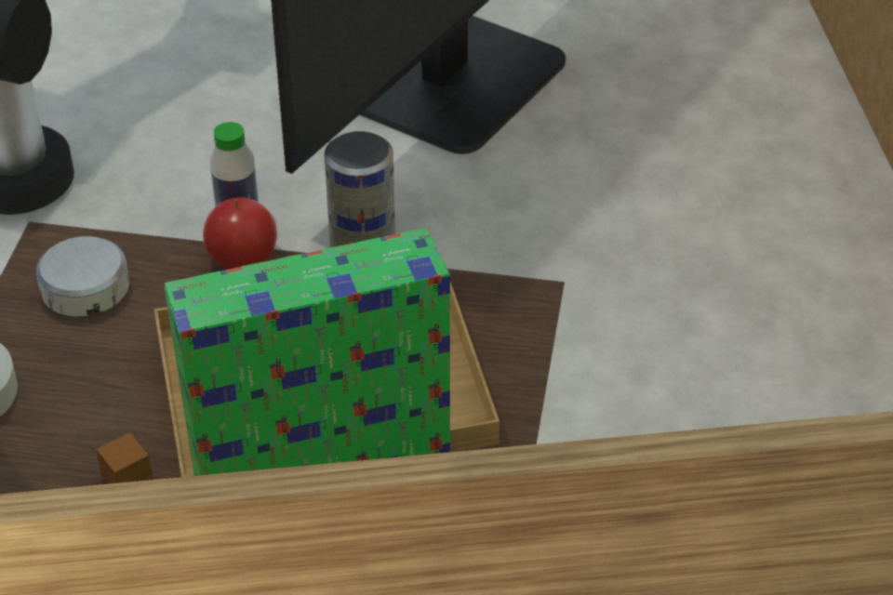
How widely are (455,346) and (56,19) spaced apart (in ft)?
2.345

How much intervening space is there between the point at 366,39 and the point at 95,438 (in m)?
0.477

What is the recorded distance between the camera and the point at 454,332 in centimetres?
162.2

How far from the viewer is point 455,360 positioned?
5.234ft

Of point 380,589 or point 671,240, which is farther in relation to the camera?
point 671,240

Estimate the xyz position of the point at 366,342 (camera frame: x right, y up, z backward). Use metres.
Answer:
(-0.060, -0.033, -1.274)

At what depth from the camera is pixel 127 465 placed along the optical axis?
4.799 feet

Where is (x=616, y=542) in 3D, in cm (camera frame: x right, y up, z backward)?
(9.4, -13.6, -95.4)

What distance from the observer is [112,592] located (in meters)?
0.930

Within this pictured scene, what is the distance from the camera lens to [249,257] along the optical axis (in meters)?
1.654

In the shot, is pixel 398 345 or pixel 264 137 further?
pixel 264 137

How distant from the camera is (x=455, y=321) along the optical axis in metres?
1.625

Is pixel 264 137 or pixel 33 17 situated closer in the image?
pixel 33 17

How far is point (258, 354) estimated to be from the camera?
49.13 inches

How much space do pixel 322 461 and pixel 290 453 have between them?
3.0cm

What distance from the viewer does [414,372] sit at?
131.2 centimetres

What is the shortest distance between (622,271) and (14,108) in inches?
24.42
